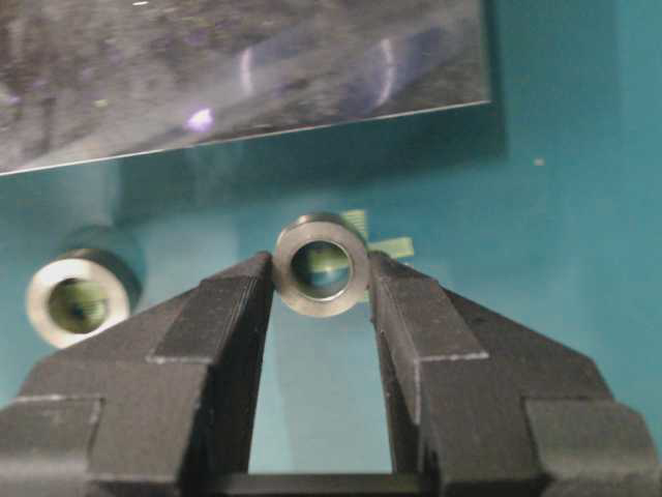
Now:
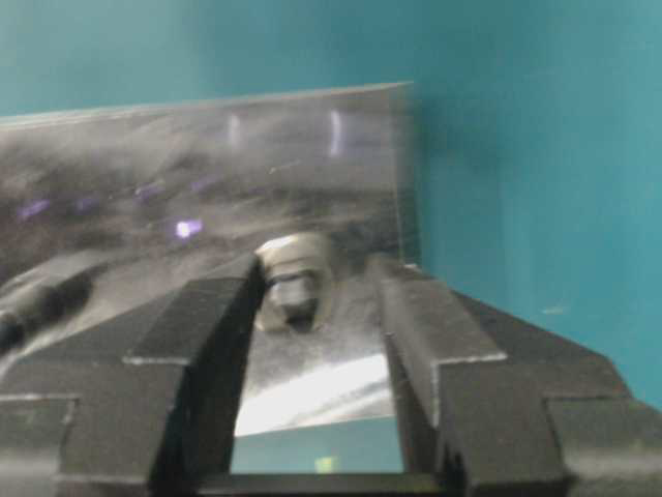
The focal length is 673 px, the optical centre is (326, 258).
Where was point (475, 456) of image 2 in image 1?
on the gripper
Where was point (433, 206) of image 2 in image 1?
out of view
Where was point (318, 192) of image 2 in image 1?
out of view
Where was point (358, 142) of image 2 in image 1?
out of view
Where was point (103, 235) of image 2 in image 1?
out of view
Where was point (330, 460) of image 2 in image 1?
[361, 215]
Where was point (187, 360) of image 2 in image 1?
on the gripper
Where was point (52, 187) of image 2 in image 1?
out of view
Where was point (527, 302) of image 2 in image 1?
out of view
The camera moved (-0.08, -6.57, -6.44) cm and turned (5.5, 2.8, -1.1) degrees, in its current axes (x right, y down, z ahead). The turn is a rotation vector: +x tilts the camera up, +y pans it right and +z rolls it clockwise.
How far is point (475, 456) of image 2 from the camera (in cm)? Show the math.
In image 1: it moves with the camera, so can't triangulate
Depth ≈ 7.9 cm
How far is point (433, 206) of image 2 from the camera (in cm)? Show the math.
In image 1: out of view, so can't triangulate
Depth ≈ 22.3 cm
